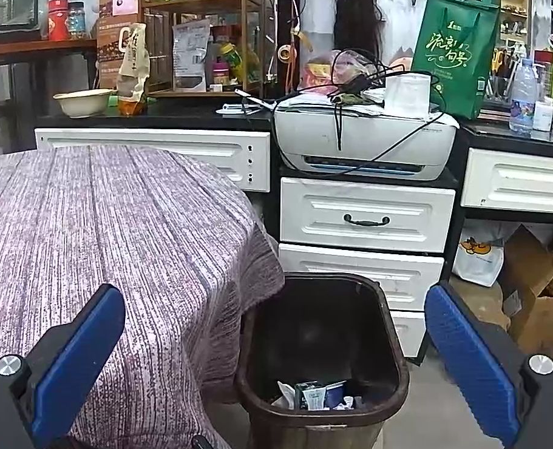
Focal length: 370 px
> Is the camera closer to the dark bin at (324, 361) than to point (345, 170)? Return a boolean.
true
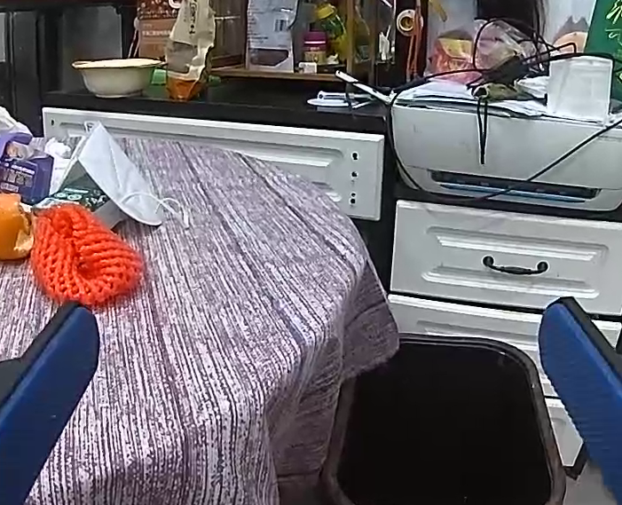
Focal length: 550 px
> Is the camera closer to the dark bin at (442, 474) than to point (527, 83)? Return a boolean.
true
